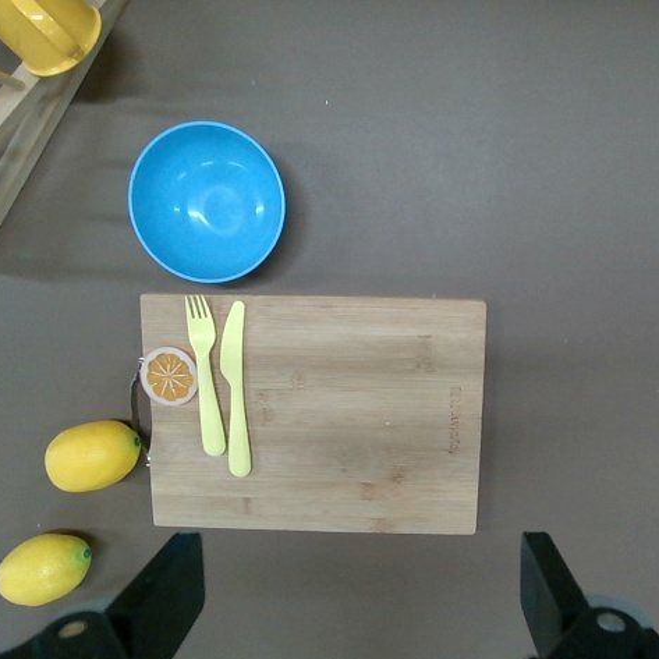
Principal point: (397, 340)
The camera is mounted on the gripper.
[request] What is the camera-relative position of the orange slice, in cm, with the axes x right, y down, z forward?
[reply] (-22.1, 3.5, 51.9)
